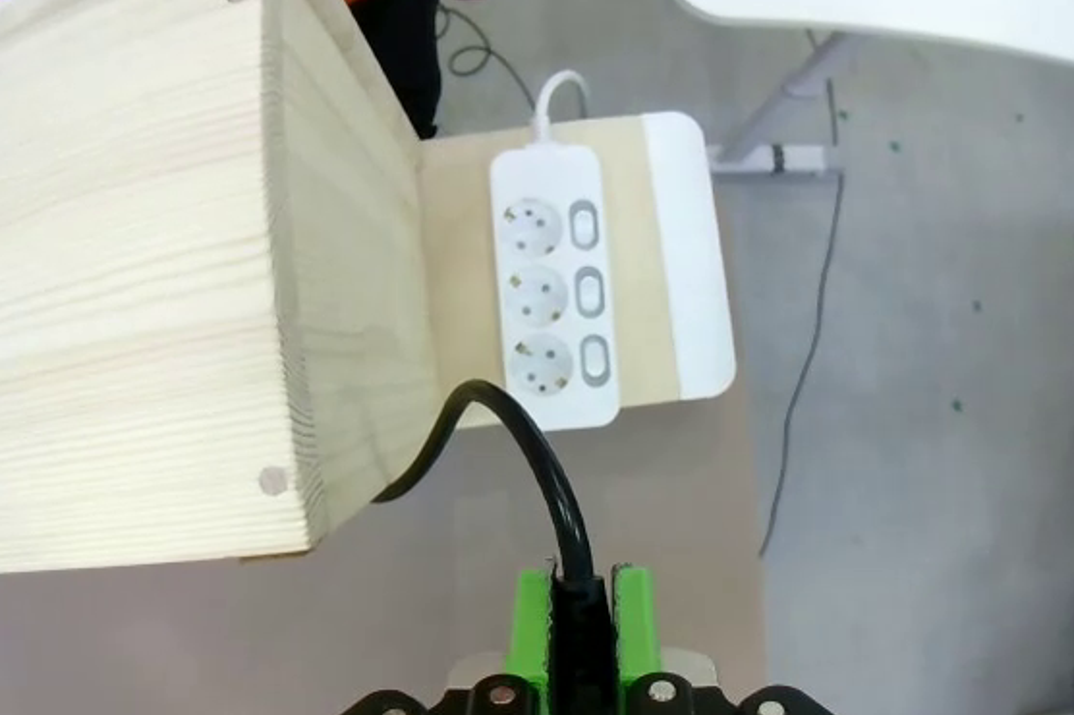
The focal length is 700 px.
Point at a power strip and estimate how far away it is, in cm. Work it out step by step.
Pixel: (549, 213)
Edge pixels: (544, 141), (565, 428)
Span in the image = √((565 - 544)² + (428 - 141)²) = 288 px
True span ≈ 17.9 cm
Distance from the camera = focal length × true span / span in the image = 700 × 17.9 / 288 = 43.5 cm
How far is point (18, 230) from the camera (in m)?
0.159
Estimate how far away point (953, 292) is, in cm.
145.6
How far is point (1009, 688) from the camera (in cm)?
153.8
